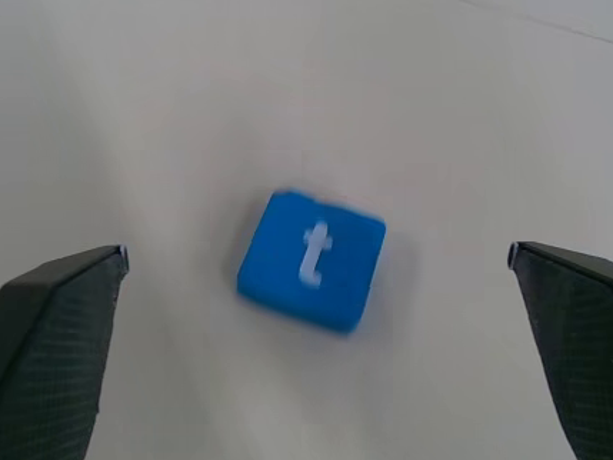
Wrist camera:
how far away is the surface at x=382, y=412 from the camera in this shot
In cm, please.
12.7 centimetres
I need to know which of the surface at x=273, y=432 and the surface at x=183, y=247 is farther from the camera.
the surface at x=183, y=247
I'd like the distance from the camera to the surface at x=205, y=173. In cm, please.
15.7 centimetres
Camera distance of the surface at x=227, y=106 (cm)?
17.0 centimetres
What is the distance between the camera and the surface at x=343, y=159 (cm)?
16.0 centimetres
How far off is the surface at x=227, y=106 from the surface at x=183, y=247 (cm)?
4.9 centimetres
